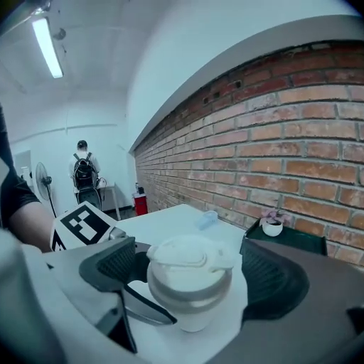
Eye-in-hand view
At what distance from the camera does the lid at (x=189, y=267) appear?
Its depth is about 7.5 cm.
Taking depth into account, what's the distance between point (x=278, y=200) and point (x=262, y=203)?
Looks like 6.2 cm.
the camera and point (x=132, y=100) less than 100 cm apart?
No
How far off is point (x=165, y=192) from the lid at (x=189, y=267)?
Roughly 101.1 cm.
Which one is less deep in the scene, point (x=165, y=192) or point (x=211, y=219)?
Point (x=211, y=219), I think.
